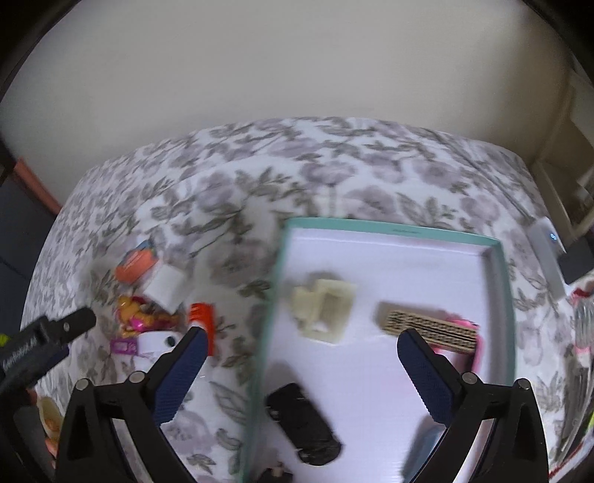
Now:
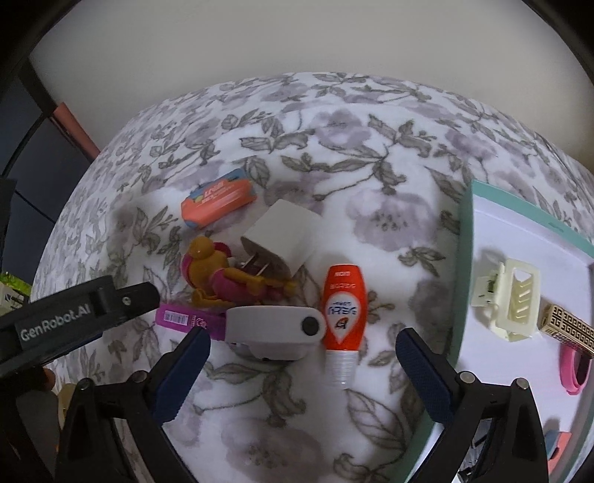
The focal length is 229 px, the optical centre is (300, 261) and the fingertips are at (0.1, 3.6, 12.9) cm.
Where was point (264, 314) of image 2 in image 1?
[150, 336]
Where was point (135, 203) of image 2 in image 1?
[90, 267]
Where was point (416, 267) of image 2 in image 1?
[251, 296]
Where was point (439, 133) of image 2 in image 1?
[293, 172]
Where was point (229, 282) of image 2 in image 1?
[140, 320]
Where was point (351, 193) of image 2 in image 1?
[211, 247]
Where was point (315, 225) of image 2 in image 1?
[182, 278]
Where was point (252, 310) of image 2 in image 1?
[145, 335]
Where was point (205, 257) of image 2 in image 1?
[128, 306]
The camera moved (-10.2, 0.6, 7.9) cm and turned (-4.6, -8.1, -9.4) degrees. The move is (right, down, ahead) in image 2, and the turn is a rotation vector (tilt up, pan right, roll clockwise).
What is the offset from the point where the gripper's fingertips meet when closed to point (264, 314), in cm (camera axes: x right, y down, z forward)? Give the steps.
In image 1: (150, 336)
Lens distortion: too large to triangulate
Estimated depth: about 10.9 cm
Right of the camera = (x - centre x) * depth / focal length = (264 - 300) * 10.9 / 229 = -1.7 cm
Down from the camera = (y - centre y) * depth / focal length = (314 - 261) * 10.9 / 229 = 2.5 cm
From the fingertips = (right, down, depth) - fingertips = (-1.7, 2.5, 10.9) - (0.1, 3.6, 12.9) = (-1.8, -1.1, -2.0) cm
Is that point where the fingertips would close? maybe
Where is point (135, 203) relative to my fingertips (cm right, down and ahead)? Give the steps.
In image 1: (90, 267)
Lens distortion: too large to triangulate
Estimated depth: about 22.8 cm
Right of the camera: about -21.0 cm
Down from the camera: about -7.5 cm
From the fingertips = (right, down, depth) - fingertips = (-21.0, -7.5, 22.8) - (0.1, 3.6, 12.9) = (-21.1, -11.1, 9.9) cm
Is that point where the fingertips would close? no
